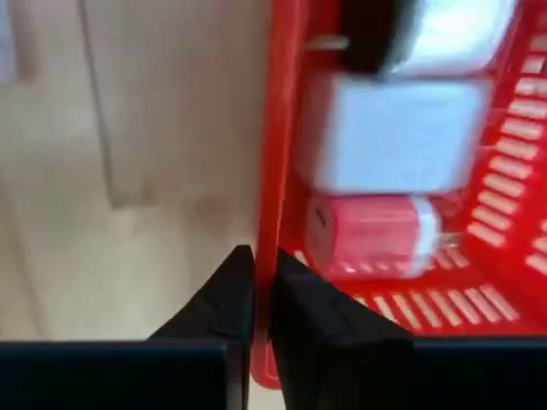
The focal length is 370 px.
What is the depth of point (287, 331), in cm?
7.7
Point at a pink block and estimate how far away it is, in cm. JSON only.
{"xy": [375, 231], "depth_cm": 12.1}
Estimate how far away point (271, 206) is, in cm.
8.1
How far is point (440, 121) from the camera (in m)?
0.11
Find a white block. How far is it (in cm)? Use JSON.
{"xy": [390, 134], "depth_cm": 11.4}
